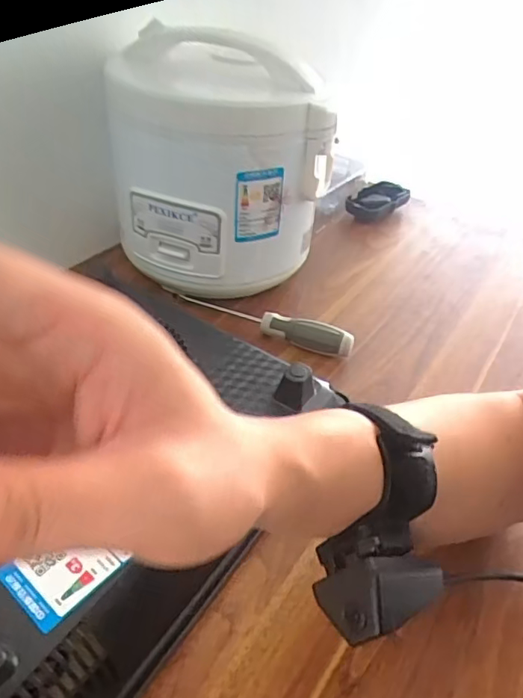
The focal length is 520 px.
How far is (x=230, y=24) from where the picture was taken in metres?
0.500

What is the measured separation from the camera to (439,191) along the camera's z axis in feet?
2.540

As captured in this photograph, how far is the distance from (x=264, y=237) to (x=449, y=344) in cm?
21.5

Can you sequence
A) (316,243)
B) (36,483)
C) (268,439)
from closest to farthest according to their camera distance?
(36,483)
(268,439)
(316,243)

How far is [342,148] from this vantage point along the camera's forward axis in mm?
696

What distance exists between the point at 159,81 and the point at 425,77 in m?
0.248

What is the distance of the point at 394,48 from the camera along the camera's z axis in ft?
1.304

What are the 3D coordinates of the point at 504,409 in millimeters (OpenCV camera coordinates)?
(144, 36, 310)

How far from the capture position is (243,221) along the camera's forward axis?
478mm

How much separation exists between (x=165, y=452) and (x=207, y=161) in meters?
0.407

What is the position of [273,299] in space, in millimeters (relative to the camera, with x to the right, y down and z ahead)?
(13, -54, 567)

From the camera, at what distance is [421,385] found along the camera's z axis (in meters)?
0.480

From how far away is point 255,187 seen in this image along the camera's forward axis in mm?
464

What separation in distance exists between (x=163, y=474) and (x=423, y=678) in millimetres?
253

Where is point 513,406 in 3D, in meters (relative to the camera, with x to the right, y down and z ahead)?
(0.151, 0.034, 0.315)

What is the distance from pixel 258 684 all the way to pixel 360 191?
0.635 meters

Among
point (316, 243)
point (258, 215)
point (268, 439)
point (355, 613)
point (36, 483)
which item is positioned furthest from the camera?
point (316, 243)

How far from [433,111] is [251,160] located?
0.765 ft

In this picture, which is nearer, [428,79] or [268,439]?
[268,439]

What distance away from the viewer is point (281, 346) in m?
0.506

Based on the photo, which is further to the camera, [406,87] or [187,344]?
[406,87]

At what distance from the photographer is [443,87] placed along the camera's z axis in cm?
48.7

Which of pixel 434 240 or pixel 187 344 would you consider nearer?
pixel 187 344
